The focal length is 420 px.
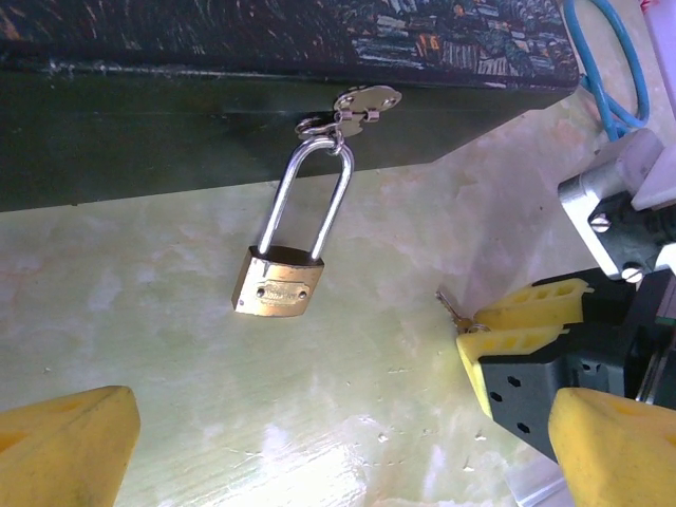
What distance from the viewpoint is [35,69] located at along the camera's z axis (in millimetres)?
70

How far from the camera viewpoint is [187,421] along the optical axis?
5.80 inches

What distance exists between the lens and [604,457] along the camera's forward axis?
7.7cm

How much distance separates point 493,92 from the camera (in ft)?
0.48

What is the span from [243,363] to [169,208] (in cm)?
6.7

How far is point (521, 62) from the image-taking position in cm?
15.4

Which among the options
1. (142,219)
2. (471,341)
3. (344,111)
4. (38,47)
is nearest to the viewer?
(38,47)

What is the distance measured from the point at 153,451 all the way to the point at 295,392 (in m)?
0.06

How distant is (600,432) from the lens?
7.8 cm

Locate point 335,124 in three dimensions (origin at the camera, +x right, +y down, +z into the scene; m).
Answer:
(-0.001, -0.040, 0.127)

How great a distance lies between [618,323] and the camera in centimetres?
17.9

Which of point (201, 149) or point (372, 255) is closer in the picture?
point (201, 149)

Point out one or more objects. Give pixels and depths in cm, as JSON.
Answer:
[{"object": "tin", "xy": [211, 116], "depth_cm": 10.5}, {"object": "hasp", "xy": [364, 104], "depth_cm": 12.0}, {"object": "padlock", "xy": [278, 285], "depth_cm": 15.5}]

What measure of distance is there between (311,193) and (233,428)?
10.5cm

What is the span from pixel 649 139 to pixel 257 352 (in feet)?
0.53

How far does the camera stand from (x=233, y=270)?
16.8 centimetres

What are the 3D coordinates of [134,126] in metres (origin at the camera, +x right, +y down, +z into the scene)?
(-0.049, -0.030, 0.098)

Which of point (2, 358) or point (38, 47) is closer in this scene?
point (38, 47)
